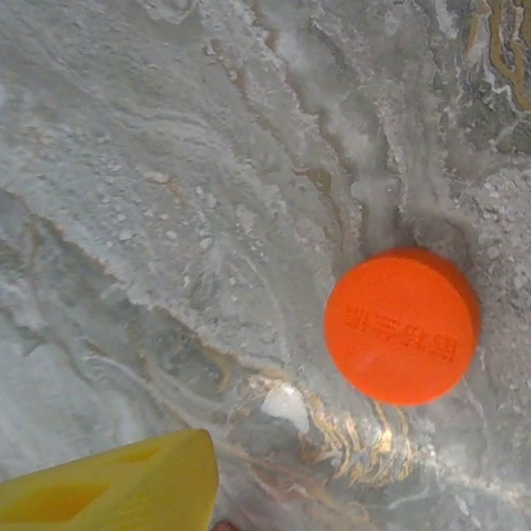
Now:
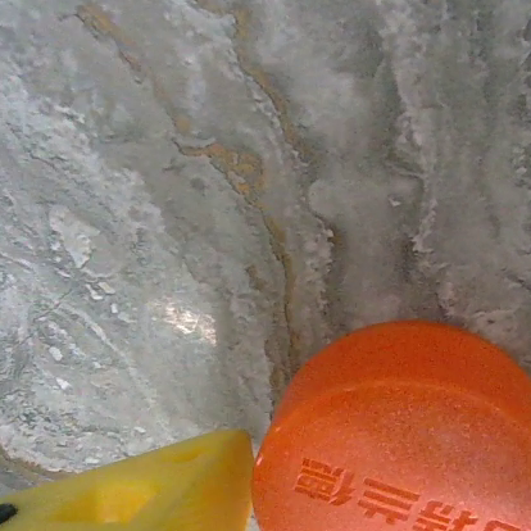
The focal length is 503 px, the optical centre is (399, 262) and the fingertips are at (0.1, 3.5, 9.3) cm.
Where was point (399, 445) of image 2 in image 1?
[392, 295]
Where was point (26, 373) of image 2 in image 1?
[217, 294]
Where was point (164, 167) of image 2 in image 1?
[288, 182]
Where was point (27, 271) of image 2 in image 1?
[223, 237]
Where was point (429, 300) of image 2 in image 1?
[408, 237]
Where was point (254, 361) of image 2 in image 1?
[326, 278]
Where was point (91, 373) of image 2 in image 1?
[248, 291]
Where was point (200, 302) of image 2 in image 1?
[301, 247]
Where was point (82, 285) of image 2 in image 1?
[247, 243]
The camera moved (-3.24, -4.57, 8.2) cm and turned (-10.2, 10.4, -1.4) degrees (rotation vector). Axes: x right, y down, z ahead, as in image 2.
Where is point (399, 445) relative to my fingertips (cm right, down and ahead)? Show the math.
Match in image 1: (392, 295)
Lens distortion: small
Without the rotation = (392, 295) rotated by (10.2, -10.4, 1.4) degrees = (299, 203)
Shift in y = 203 - 445 = -242 px
Pixels from centre = 203 - 262 = -59 px
Depth = (focal length * move down - pixels from centre * move ahead) / shift = (503 * (-4.57) - (-59) * 8.2) / (-242) = (-2298.71 - (-483.8)) / (-242) = -1814.91 / (-242) = 7.5 cm
Right of the camera = (x - centre x) * depth / focal length = (399 - 399) * 7.5 / 503 = 0.0 cm
Down from the camera = (y - centre y) * depth / focal length = (445 - 262) * 7.5 / 503 = 2.7 cm
From the fingertips = (right, down, depth) - fingertips = (0.0, 2.7, 7.5) - (0.1, 3.5, 9.3) = (-0.1, -0.8, -1.8) cm
Would closing now pinch that exact spot? maybe
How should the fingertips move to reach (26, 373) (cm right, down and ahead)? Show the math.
Match in image 1: (217, 294)
Lens distortion: small
Without the rotation = (217, 294) rotated by (10.2, -10.4, 1.4) degrees = (104, 197)
Shift in y = 197 - 373 = -176 px
Pixels from centre = 197 - 262 = -65 px
Depth = (focal length * move down - pixels from centre * move ahead) / shift = (503 * (-4.57) - (-65) * 8.2) / (-176) = (-2298.71 - (-533)) / (-176) = -1765.71 / (-176) = 10.0 cm
Right of the camera = (x - centre x) * depth / focal length = (26 - 399) * 10.0 / 503 = -7.4 cm
Down from the camera = (y - centre y) * depth / focal length = (373 - 262) * 10.0 / 503 = 2.2 cm
From the fingertips = (right, down, depth) - fingertips = (-7.4, 2.2, 10.0) - (0.1, 3.5, 9.3) = (-7.5, -1.3, 0.7) cm
Would closing now pinch that exact spot? no
